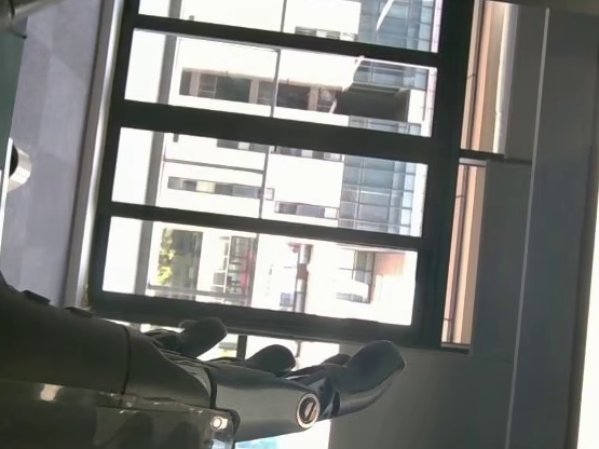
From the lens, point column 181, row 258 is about 8ft away.
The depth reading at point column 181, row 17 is 9ft.
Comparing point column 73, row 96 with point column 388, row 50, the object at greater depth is point column 388, row 50.
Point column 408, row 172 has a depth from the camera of 9ft.
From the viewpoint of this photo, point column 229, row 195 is 9ft away.
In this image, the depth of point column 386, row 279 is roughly 8ft.
